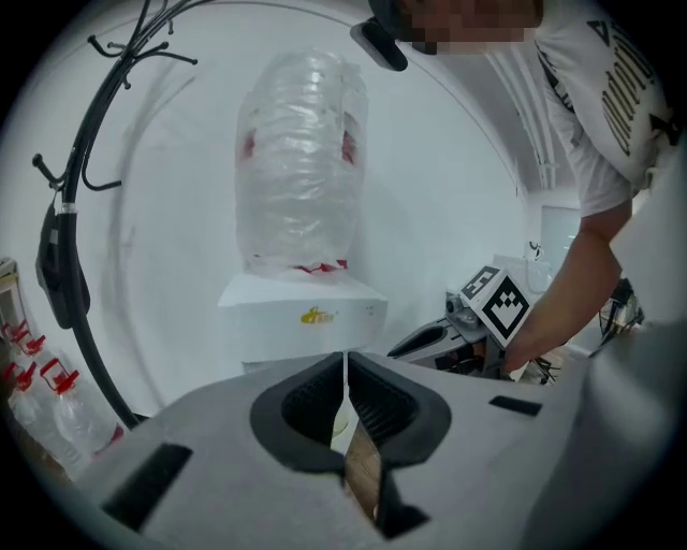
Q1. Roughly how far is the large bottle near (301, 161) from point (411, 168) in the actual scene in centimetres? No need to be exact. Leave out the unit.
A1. 65

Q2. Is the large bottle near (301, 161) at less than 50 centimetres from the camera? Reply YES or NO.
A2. YES

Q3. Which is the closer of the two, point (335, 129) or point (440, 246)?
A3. point (335, 129)

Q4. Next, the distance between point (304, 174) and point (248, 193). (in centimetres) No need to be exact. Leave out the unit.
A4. 10

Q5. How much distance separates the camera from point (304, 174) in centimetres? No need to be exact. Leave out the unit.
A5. 24

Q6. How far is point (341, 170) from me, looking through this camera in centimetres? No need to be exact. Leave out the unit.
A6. 27

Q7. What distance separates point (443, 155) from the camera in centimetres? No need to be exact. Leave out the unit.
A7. 73

